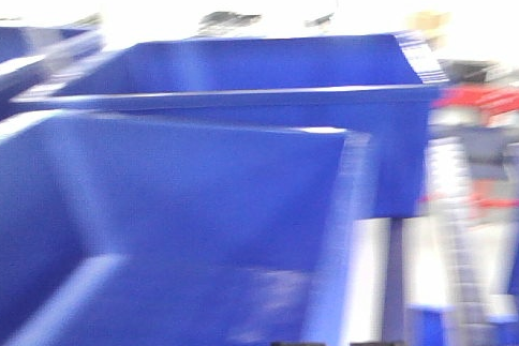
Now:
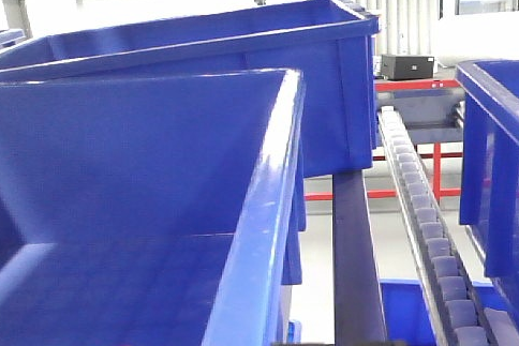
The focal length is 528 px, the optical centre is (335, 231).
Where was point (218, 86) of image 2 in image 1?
[288, 140]
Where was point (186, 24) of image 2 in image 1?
[262, 46]
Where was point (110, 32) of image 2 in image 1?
[187, 46]
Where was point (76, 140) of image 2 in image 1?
[154, 172]
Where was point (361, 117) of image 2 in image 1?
[419, 169]
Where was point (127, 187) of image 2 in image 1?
[193, 219]
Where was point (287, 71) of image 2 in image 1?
[354, 135]
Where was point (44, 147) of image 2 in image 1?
[124, 174]
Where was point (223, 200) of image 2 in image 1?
[279, 241]
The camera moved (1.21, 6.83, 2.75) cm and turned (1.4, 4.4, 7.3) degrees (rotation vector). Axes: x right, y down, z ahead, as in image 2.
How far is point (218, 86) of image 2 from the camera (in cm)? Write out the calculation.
Match in image 1: (288, 140)
Lens distortion: small
Corrected for the turn = (288, 140) rotated by (-1.4, -4.4, -7.3) degrees = (237, 162)
Disparity in y = 162 - 86 = 76 px
Pixels from centre = 162 - 231 = -69 px
Depth = (focal length * move down - pixels from centre * move ahead) / disparity = (528 * 6.83 - (-69) * 2.75) / 76 = (3606.24 - (-189.75)) / 76 = 3795.99 / 76 = 49.9 cm
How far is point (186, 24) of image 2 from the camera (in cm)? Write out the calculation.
Match in image 1: (262, 46)
Lens distortion: small
Corrected for the turn = (262, 46) rotated by (-1.4, -4.4, -7.3) degrees = (199, 71)
Disparity in y = 71 - 24 = 47 px
Pixels from centre = 71 - 231 = -160 px
Depth = (focal length * move down - pixels from centre * move ahead) / disparity = (528 * 6.83 - (-160) * 2.75) / 47 = (3606.24 - (-440)) / 47 = 4046.24 / 47 = 86.1 cm
